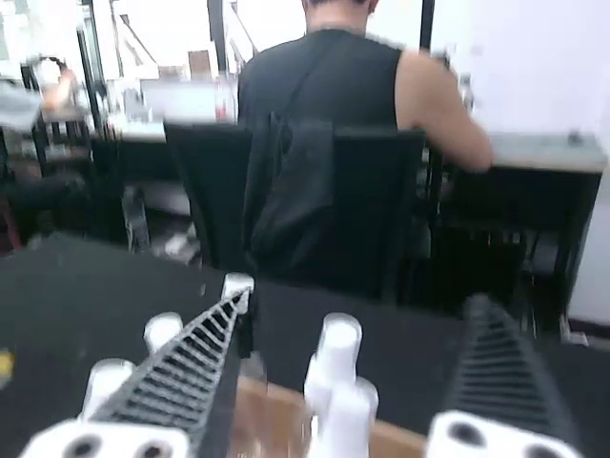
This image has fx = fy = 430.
The distance between the lens and the surface at [557, 258] is 5.2 feet.
Looking through the camera, the surface at [29, 187] is about 5.3 feet away.
The distance from the camera to the surface at [270, 346] is 1.3 feet.
Between the surface at [582, 267] and the surface at [316, 156], the one lying at greater depth is the surface at [582, 267].
The vector from the surface at [29, 187] to the surface at [582, 267] has a length of 6.5 feet.
From the viewpoint of this photo, the surface at [54, 181] is 5.4 feet away.
The surface at [536, 107] appears at a camera distance of 5.3 feet.
The Euclidean distance from the surface at [270, 346] to the surface at [557, 258] measures 5.0 feet.
